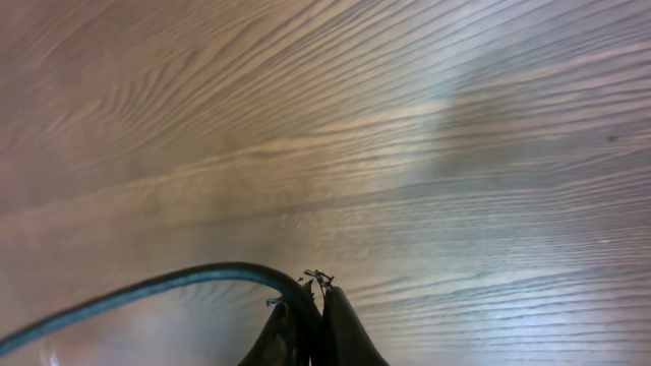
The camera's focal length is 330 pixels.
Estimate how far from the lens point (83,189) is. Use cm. 51.6
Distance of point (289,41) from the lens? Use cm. 31.6
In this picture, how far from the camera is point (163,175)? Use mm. 434
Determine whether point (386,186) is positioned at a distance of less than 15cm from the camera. No.
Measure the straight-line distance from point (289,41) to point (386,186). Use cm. 16.7
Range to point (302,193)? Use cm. 35.4
